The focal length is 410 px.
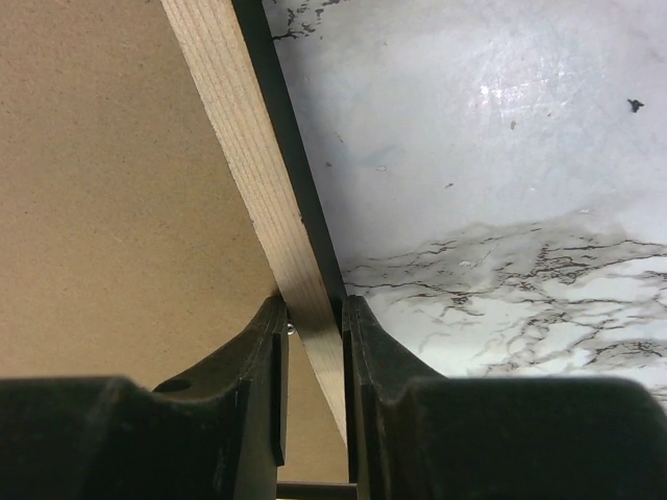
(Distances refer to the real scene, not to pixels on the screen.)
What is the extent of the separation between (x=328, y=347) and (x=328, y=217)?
52mm

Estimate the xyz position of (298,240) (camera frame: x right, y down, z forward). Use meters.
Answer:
(-0.012, -0.004, 0.127)

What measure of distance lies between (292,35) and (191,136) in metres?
0.042

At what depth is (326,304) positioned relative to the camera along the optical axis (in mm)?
142

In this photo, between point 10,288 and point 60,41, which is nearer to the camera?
point 60,41

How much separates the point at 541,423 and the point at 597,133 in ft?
0.341

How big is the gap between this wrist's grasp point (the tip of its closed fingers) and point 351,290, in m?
0.015

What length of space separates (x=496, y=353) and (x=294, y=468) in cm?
14.2

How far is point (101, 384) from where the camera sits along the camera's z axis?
36 millimetres

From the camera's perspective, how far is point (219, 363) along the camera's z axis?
3.38 inches

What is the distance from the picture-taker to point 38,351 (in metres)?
0.195

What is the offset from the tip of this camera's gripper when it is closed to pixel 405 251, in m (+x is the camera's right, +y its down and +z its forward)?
(0.030, -0.020, -0.009)

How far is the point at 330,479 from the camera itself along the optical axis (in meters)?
0.236

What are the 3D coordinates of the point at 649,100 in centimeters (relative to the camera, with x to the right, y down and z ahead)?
(7.9, -3.8, 10.1)

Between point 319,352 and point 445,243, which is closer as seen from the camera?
point 445,243

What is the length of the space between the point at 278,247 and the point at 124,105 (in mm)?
61

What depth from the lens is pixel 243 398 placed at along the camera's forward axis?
0.072m

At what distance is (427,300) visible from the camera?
0.154 metres

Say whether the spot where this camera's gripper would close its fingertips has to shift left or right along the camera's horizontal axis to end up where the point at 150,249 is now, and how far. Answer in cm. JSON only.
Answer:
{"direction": "left", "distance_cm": 6.1}

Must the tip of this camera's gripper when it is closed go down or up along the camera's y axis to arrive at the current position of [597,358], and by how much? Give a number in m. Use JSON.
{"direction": "down", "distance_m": 0.023}

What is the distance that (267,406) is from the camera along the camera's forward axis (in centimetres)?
9.5

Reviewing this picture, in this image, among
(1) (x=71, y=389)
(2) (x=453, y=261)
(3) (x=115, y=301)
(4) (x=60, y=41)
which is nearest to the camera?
(1) (x=71, y=389)

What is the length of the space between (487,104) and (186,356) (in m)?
0.157

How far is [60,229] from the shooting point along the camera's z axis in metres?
0.147

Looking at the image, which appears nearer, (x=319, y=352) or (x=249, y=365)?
(x=249, y=365)

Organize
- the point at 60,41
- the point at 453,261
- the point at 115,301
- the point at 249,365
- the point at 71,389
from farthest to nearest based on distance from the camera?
1. the point at 115,301
2. the point at 453,261
3. the point at 60,41
4. the point at 249,365
5. the point at 71,389

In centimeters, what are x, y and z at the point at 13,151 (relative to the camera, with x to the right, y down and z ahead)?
(-10.4, -3.2, 13.0)
